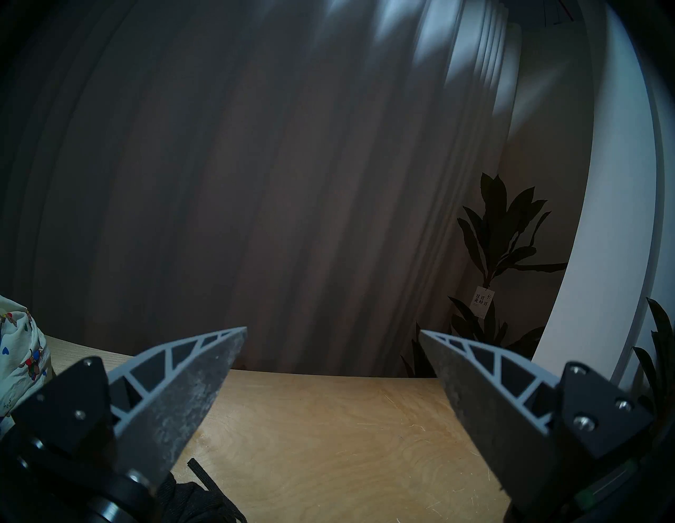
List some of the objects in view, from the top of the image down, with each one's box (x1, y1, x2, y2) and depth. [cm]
grey curtain: [0, 0, 517, 375], 93.1 cm
green potted plant: [449, 173, 567, 358], 96.8 cm
green potted plant: [401, 323, 436, 378], 112.1 cm

